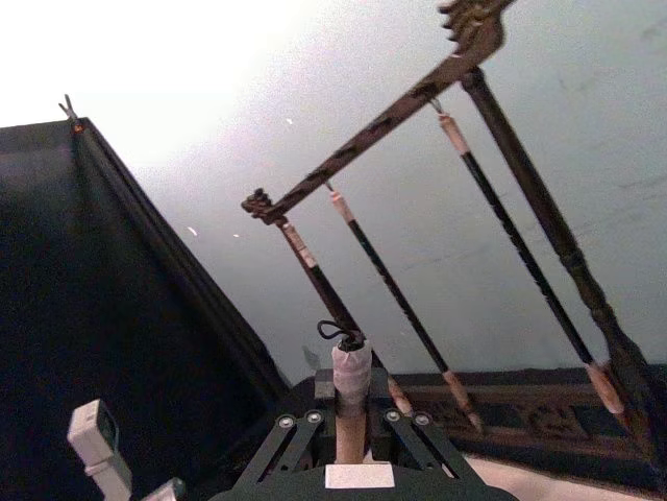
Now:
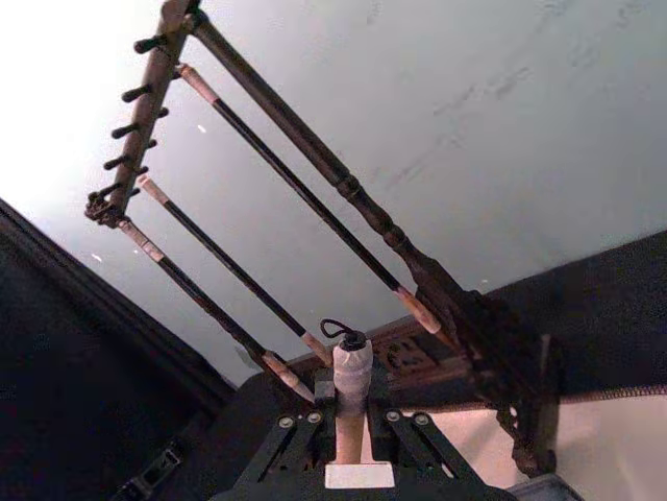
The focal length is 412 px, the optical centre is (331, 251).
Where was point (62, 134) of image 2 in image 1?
[206, 119]
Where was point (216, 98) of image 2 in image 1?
[467, 151]
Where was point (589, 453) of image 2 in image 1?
out of view
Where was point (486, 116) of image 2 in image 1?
out of view
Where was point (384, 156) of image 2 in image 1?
hidden
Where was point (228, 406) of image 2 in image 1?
[285, 403]
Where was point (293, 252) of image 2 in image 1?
[406, 277]
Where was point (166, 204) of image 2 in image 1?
[351, 222]
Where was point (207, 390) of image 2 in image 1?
[264, 382]
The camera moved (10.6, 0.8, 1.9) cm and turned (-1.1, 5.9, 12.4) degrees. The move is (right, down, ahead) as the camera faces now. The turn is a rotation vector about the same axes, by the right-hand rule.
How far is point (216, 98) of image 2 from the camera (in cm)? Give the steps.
In image 1: (467, 151)
Lens distortion: small
Without the rotation = (467, 151) rotated by (1.1, -5.9, -12.4) degrees = (398, 123)
Parallax in x = 398 - 216 = 182 px
Pixels from centre = 398 - 331 = 67 px
Depth = (focal length * move right - pixels from centre * move ahead) / parallax = (412 * 10.6 - 67 * 1.9) / 182 = (4367.2 - 127.3) / 182 = 4239.9 / 182 = 23.3 cm
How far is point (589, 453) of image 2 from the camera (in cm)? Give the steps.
In image 1: out of view, so can't triangulate
Depth ≈ 23.2 cm
